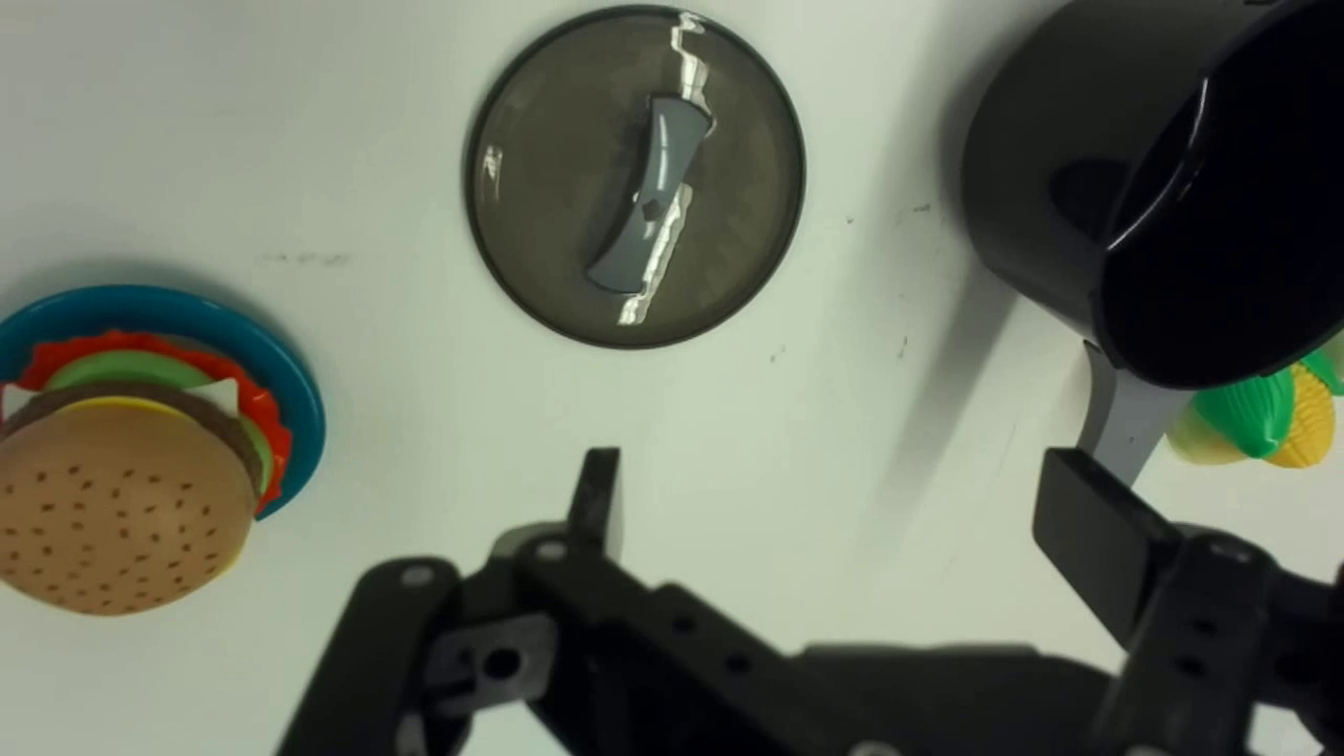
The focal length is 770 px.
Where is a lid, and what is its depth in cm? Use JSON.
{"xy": [636, 148], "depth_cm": 24.6}
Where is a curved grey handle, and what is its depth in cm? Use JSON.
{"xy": [678, 122], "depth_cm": 24.3}
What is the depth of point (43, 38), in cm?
20.2
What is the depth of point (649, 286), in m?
0.270
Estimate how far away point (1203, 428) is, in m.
0.309
